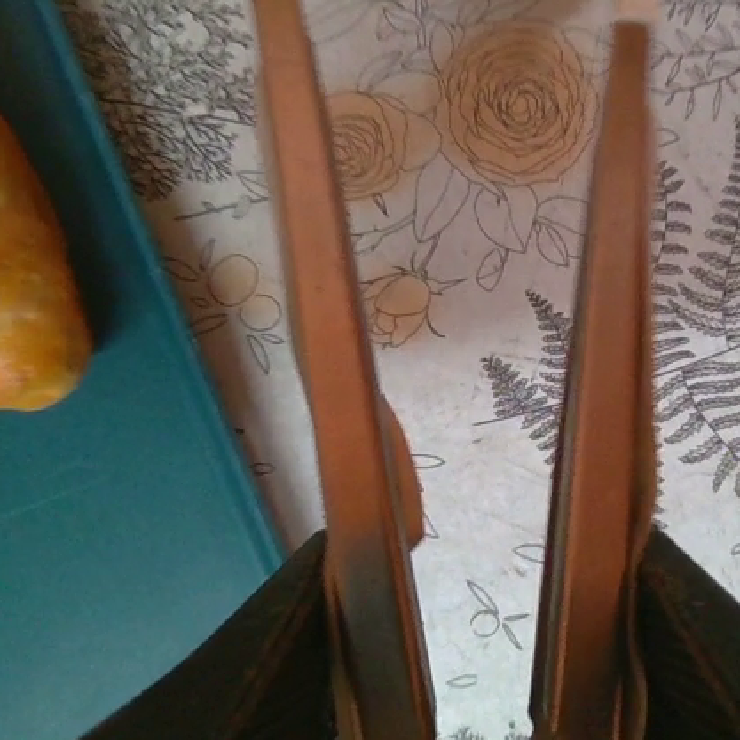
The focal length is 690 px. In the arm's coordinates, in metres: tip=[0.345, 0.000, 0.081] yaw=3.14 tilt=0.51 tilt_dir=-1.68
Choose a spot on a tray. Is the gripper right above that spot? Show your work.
Tray: at (61, 499)
Where the gripper would land: (464, 472)
Error right in the image ≈ -0.092 m
Error up in the image ≈ -0.003 m
Image right, in the arm's axes = (cos(yaw), sin(yaw)) = (cos(3.14), sin(3.14)) = (-1.000, 0.002)
Image up, in the arm's axes = (-sin(yaw), cos(yaw)) = (-0.002, -1.000)
Move = error right × image right + error up × image up = -0.092 × (-1.000, 0.002) + (-0.003) × (-0.002, -1.000) = (0.092, 0.003) m
Goal = tip + move = (0.345, 0.000) + (0.092, 0.003) = (0.437, 0.003) m
Distance to move = √(0.092² + 0.003²) = 0.092 m
Lined up (within 0.02 m)? 0.092 ≥ 0.02, so no
